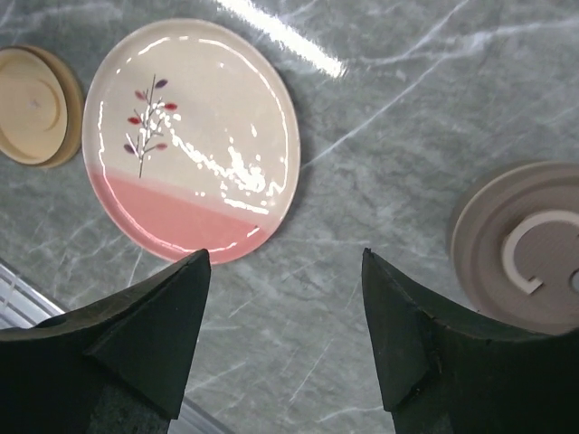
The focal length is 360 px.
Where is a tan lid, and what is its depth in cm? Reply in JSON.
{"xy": [37, 104], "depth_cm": 33.4}
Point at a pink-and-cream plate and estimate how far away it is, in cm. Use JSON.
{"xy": [191, 136], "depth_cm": 31.0}
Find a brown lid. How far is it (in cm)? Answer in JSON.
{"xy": [525, 249], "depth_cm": 21.5}
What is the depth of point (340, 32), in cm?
27.0
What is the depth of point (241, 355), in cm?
35.9
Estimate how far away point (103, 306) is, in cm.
8.7
